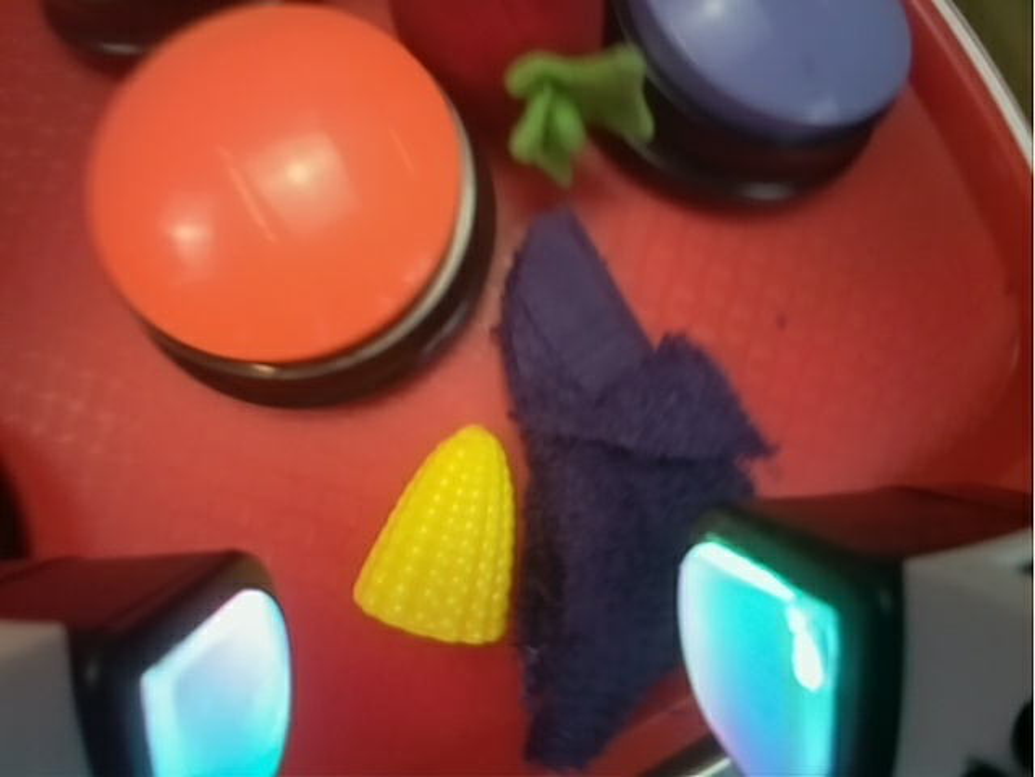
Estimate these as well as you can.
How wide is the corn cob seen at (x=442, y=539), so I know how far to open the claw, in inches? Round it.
1 in.

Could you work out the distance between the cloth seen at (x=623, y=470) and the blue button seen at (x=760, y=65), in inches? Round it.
4 in.

